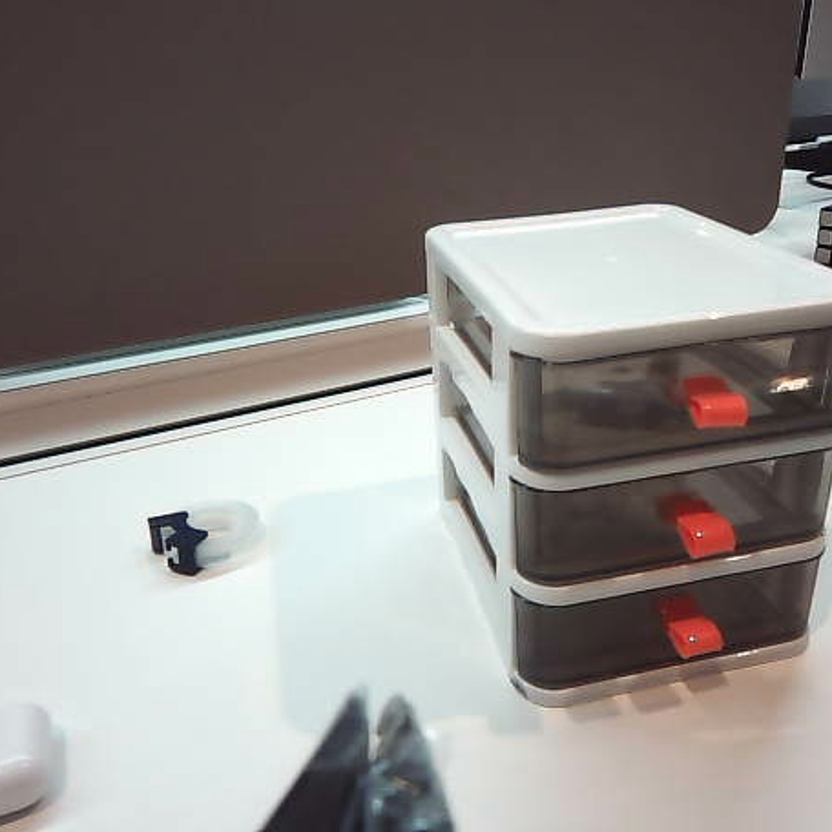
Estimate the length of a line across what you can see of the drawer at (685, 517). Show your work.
Actual size: about 12.5 cm
Endpoints: (515, 534), (828, 503)
Apparent size = sqrt((828 - 515)^2 + (534 - 503)^2) = 315 px
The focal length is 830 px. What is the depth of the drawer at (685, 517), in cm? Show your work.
Depth = focal length * actual size / apparent size = 830 * 12.5 / 315 = 32.9 cm
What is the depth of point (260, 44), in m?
0.613
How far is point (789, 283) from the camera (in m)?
0.304
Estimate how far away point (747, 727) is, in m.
0.319
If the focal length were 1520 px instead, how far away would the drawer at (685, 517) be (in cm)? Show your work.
Depth = focal length * actual size / apparent size = 1520 * 12.5 / 315 = 60.3 cm
